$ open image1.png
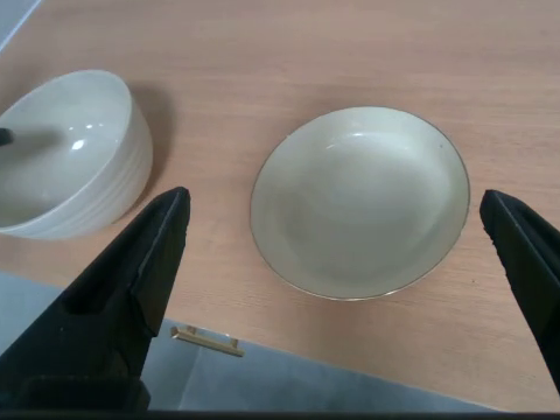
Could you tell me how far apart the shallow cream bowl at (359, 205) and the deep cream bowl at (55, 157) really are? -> 0.277 m
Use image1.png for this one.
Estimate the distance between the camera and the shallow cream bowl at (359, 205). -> 0.278 m
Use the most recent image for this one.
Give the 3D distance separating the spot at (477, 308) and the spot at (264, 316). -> 0.133 m
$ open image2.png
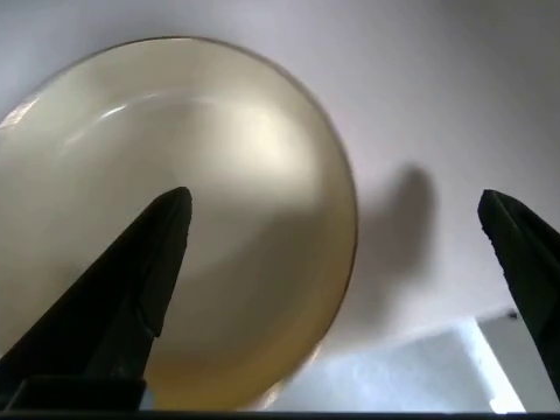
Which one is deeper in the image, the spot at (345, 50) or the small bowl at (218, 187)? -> The spot at (345, 50)
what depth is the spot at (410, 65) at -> 0.189 m
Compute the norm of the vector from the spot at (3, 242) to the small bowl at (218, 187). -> 0.088 m
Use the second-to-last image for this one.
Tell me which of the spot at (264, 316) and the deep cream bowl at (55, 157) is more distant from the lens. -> The deep cream bowl at (55, 157)
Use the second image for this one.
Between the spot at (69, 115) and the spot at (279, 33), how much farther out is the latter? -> 0.038 m
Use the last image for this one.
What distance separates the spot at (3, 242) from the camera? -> 0.160 m
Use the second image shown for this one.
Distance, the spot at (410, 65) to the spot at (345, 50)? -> 0.034 m
